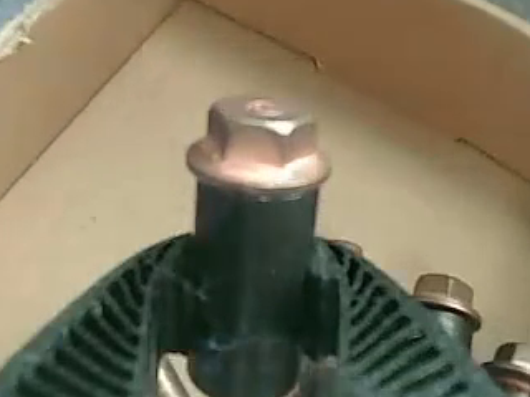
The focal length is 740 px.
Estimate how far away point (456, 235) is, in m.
0.21
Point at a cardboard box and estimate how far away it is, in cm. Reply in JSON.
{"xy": [504, 161], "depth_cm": 22.4}
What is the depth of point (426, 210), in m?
0.21
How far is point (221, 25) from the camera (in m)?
0.24
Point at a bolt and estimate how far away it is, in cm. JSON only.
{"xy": [443, 293], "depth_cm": 18.3}
